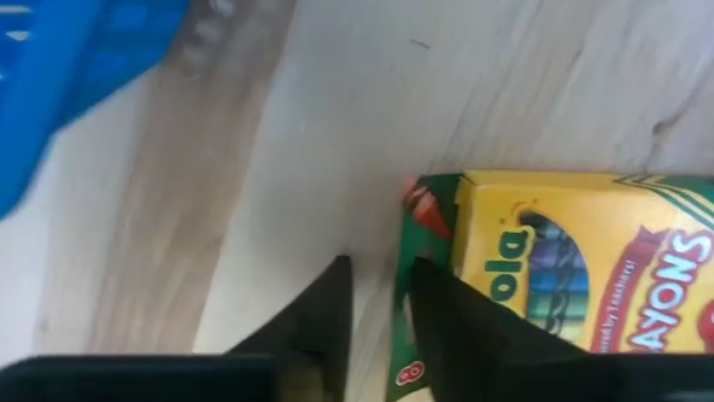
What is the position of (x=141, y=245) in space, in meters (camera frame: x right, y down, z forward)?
(-0.049, 0.010, 0.087)

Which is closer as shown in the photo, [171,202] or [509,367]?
[509,367]

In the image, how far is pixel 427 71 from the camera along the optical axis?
0.08 m

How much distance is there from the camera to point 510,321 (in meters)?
0.07

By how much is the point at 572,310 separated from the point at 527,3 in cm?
7.2

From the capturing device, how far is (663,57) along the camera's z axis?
0.278 ft

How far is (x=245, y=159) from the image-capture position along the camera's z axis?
3.25 inches

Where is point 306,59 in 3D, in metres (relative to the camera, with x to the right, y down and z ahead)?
(-0.010, -0.028, 0.076)

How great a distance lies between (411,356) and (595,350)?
48 mm

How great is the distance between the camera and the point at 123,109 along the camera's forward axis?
0.247 feet

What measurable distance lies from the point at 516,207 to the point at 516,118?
0.063 ft

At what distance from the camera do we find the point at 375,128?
0.273 feet

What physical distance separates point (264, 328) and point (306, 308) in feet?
0.03

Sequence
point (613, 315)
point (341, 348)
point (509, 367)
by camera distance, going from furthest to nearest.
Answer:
point (613, 315) → point (341, 348) → point (509, 367)

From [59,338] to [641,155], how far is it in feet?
0.49

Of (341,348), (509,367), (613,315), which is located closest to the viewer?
(509,367)

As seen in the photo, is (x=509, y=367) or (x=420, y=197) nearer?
(x=509, y=367)

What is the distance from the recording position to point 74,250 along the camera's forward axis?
0.09 m

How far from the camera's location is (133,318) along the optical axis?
9.4 cm

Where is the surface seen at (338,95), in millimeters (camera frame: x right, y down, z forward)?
(-4, -21, 80)

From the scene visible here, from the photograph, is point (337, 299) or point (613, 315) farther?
point (613, 315)

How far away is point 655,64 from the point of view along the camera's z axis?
8.5 centimetres

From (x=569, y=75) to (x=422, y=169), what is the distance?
1.44 inches
